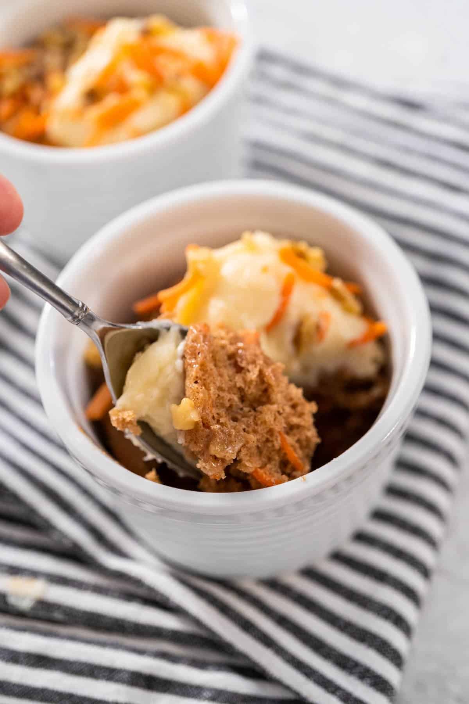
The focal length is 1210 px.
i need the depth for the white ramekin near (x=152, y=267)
12 in or so.

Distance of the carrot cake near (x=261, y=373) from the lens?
Somewhere near 10 in.

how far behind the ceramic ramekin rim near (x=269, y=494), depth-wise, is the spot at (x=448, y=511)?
Depth difference is 3 in.

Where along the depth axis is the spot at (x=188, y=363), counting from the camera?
Looks like 10 in.

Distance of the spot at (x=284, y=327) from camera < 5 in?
No.

